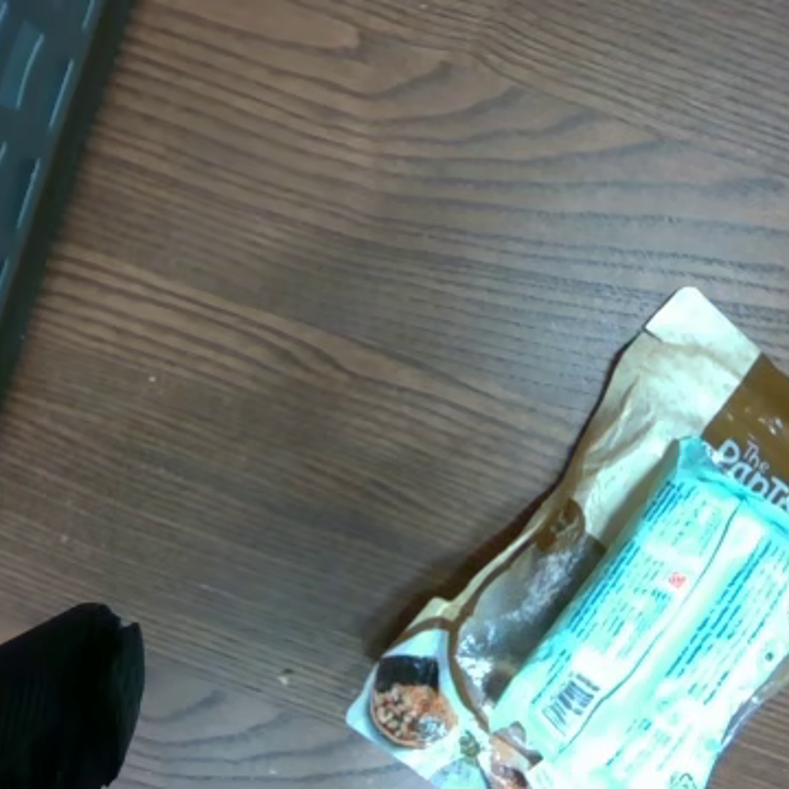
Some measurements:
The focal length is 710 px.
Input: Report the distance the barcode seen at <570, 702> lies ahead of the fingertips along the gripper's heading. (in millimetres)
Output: Roughly 110 millimetres
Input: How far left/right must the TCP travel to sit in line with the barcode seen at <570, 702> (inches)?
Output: Right: 1.5 inches
